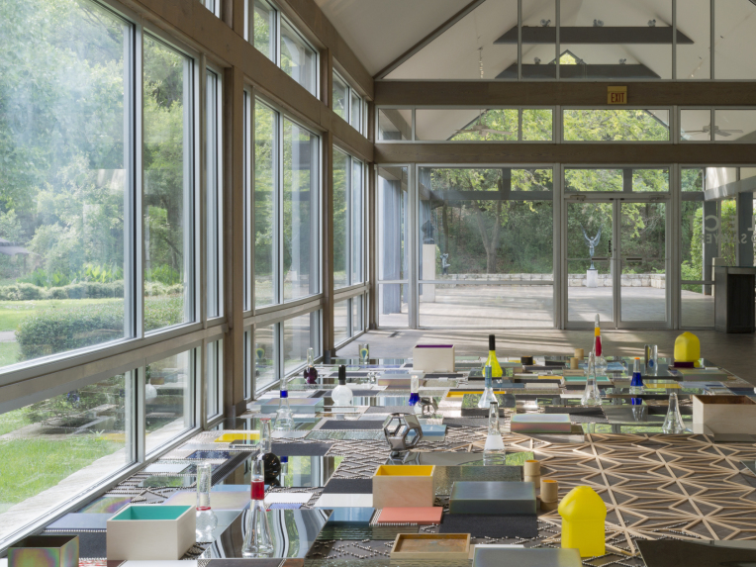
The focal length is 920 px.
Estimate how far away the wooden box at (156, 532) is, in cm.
303.9
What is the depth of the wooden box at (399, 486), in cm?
351.0
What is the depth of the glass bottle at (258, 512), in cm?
304.3
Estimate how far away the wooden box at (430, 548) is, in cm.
300.4
